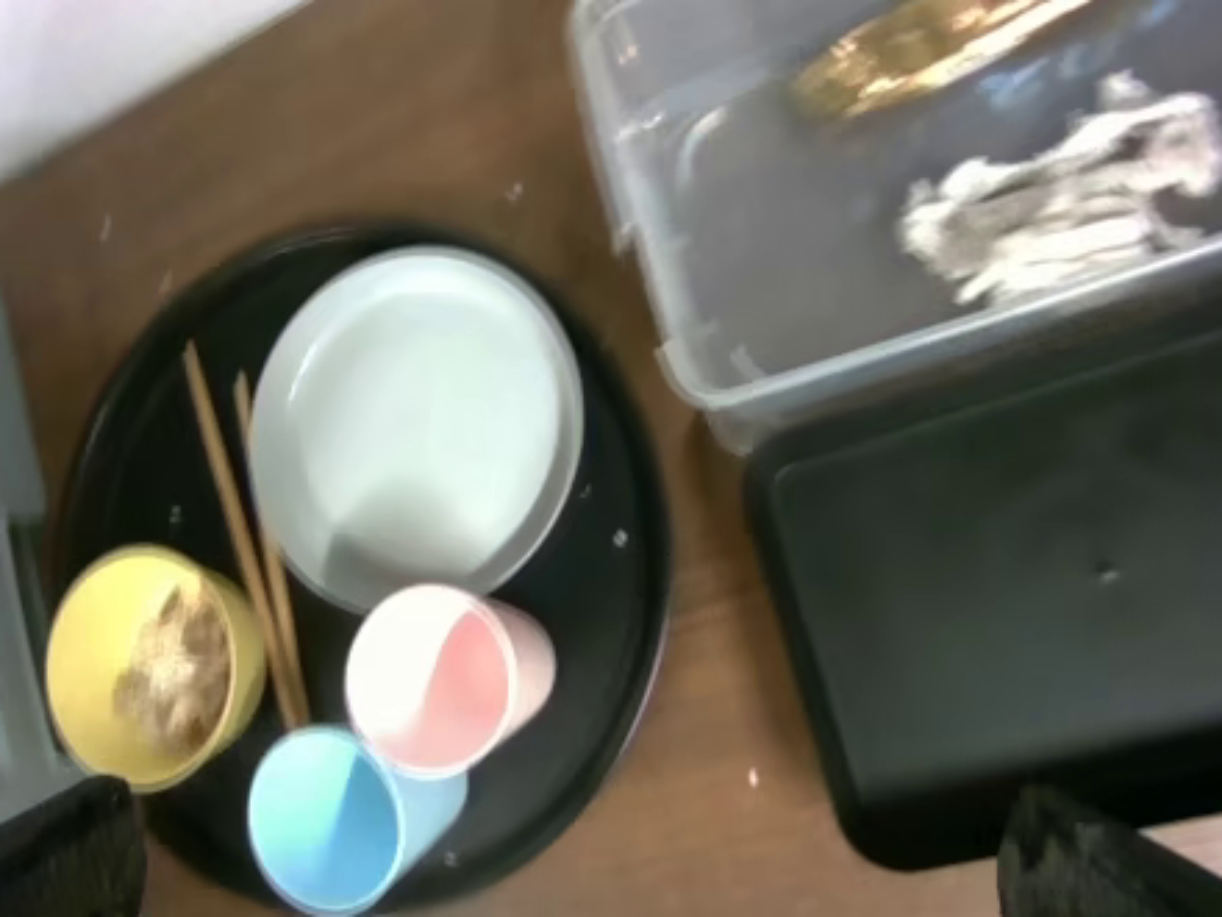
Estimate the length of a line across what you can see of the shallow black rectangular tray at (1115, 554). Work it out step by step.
Real span ≈ 19.7 cm
Opposite edges: (1093, 338), (1189, 815)
Apparent span = sqrt((1189 - 1093)^2 + (815 - 338)^2) = 487 px
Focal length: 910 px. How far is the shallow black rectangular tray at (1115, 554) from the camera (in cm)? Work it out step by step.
Depth = focal length * real span / apparent span = 910 * 19.7 / 487 = 36.8 cm
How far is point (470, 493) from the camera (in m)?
0.47
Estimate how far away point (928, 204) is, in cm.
39.1
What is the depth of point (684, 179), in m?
0.45
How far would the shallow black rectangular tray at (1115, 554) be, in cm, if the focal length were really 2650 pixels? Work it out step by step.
Depth = focal length * real span / apparent span = 2650 * 19.7 / 487 = 107.2 cm
